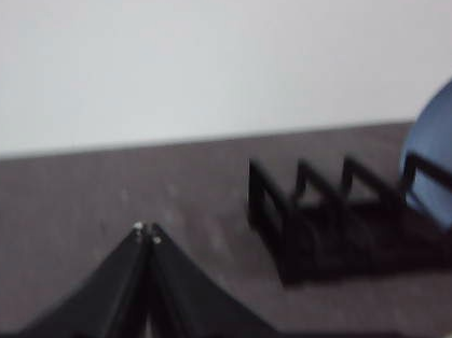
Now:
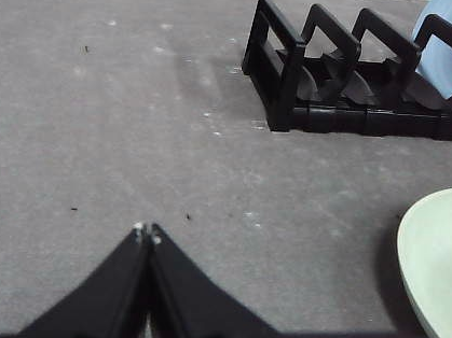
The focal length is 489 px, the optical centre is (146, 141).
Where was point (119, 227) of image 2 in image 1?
out of view
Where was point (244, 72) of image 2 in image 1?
[250, 228]
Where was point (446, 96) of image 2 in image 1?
[444, 226]
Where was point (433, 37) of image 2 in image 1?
[418, 171]
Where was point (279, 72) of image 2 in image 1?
[280, 230]
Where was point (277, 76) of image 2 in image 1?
[279, 234]
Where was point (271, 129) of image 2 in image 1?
[284, 285]
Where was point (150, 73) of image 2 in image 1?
hidden
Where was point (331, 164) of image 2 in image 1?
[347, 316]
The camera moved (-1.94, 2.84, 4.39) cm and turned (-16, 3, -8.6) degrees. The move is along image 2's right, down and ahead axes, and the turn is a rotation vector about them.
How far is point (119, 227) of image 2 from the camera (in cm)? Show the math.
Same point in image 1: out of view, so can't triangulate
Estimated depth: about 30.0 cm
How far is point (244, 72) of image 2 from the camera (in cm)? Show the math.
Same point in image 1: (250, 228)
Lens distortion: small
Without the rotation = (250, 228) rotated by (16, -3, 8.6) degrees = (219, 103)
Parallax in y = 103 - 72 = 31 px
Pixels from centre = 103 - 141 = -38 px
Depth = (focal length * move down - pixels from centre * move ahead) / parallax = (489 * 2.84 - (-38) * 4.39) / 31 = (1388.76 - (-166.82)) / 31 = 1555.58 / 31 = 50.2 cm
